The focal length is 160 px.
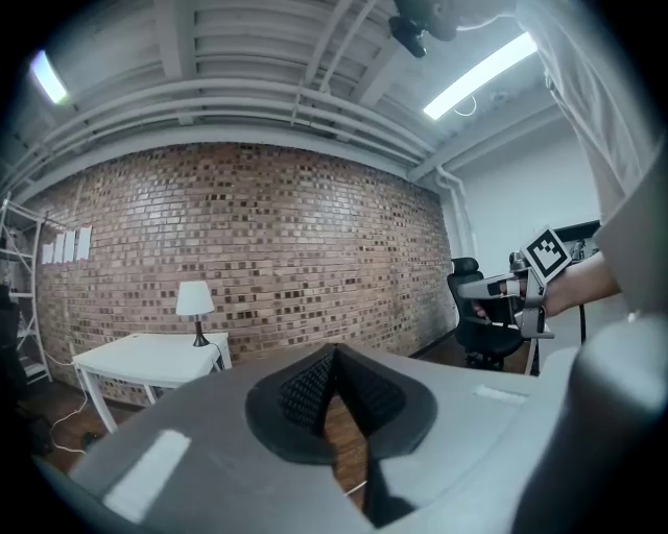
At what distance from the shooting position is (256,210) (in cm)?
112.7

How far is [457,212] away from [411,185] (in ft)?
2.62

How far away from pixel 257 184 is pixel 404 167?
207.0 cm

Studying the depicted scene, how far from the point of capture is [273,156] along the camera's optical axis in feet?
4.03

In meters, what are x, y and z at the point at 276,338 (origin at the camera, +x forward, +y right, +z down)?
(1.081, -0.427, 0.542)

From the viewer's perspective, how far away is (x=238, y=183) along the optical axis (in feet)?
3.55

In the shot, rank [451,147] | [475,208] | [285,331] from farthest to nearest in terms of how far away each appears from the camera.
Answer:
[475,208], [451,147], [285,331]

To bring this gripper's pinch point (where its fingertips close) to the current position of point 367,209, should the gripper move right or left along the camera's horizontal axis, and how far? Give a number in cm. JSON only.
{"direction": "right", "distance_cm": 36.0}

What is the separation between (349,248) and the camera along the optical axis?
4.693 ft

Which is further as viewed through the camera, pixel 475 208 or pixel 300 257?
pixel 475 208

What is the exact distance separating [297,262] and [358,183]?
1.10 meters

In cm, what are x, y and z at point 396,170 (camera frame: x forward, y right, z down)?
(190.4, 87.8, -134.0)

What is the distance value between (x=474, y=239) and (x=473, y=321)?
139.8 cm

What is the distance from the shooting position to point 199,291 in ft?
2.26

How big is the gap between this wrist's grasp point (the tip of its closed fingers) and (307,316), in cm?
116.4

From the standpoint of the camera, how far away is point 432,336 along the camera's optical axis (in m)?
1.83

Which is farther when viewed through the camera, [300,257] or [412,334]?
[412,334]

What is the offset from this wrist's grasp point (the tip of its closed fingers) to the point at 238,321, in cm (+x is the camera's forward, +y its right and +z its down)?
(88.0, -68.2, 34.2)

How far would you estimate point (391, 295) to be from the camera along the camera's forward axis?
5.202 feet

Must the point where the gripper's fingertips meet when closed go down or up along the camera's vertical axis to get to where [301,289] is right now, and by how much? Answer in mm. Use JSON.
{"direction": "down", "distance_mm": 127}

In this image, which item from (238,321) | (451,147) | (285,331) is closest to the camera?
(238,321)

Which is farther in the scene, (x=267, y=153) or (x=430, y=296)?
(x=430, y=296)

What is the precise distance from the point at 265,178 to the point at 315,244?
720 millimetres

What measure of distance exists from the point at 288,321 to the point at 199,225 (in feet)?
3.24

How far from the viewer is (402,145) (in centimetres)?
149.8

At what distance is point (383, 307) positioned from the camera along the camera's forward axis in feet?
4.99

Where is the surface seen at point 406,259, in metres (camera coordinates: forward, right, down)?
(1.742, 0.861, -0.086)
